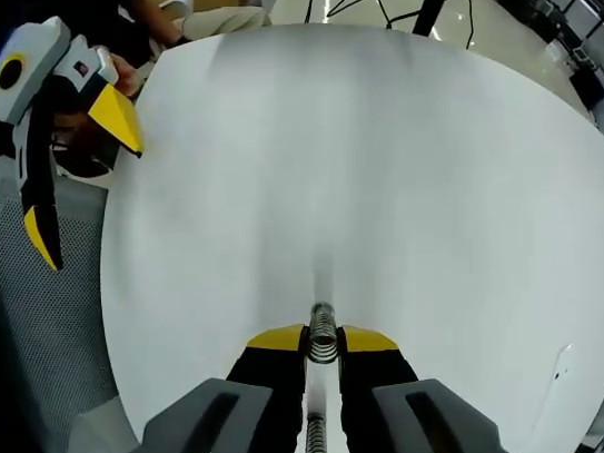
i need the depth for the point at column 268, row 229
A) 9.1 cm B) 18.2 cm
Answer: B) 18.2 cm
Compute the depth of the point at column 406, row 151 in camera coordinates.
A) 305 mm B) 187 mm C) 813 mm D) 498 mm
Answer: B) 187 mm
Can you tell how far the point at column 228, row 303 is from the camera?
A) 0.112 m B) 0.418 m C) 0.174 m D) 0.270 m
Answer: C) 0.174 m
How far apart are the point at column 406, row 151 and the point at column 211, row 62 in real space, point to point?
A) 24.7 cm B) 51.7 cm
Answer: A) 24.7 cm
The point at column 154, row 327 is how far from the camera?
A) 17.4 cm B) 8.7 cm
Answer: A) 17.4 cm
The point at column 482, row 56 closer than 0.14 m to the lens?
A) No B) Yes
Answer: A) No
